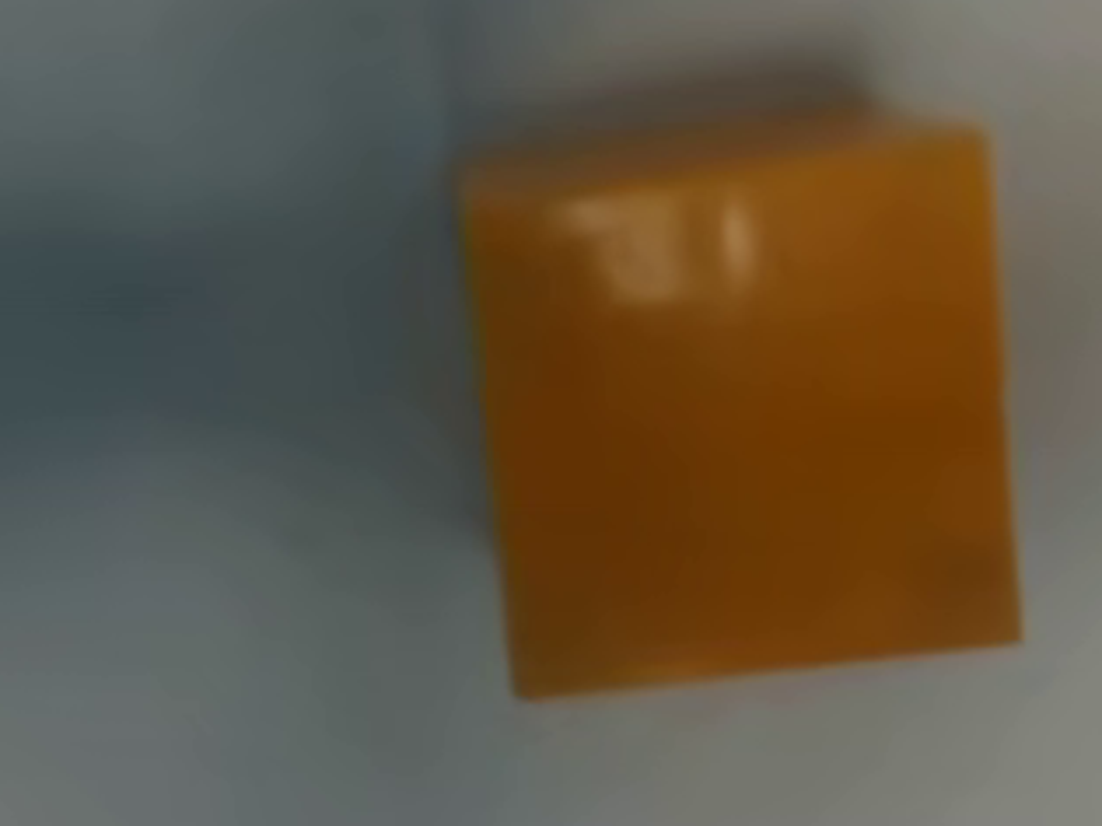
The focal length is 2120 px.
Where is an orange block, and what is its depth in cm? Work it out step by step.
Location: (739, 323)
Edge pixels: (489, 426), (1000, 371)
Size in pixels = √((1000 − 489)² + (426 − 371)²) = 514 px
Real size ≈ 3.9 cm
Distance = focal length × real size / size in pixels = 2120 × 3.9 / 514 = 16.1 cm
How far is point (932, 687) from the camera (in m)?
0.209
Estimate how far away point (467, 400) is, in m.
0.205
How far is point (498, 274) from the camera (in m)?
0.163
